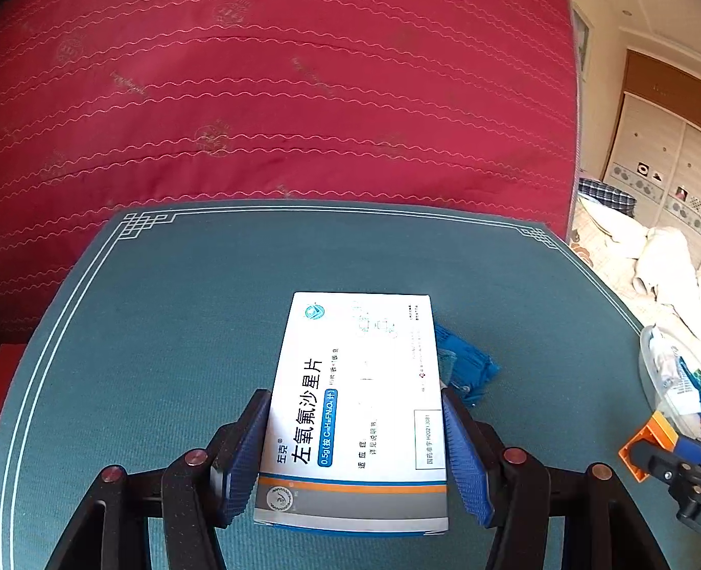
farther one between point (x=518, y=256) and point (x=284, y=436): point (x=518, y=256)
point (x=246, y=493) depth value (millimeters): 72
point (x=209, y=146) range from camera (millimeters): 450
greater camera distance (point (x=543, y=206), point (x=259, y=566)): point (x=543, y=206)
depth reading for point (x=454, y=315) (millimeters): 290
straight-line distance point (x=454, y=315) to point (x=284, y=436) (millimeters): 230
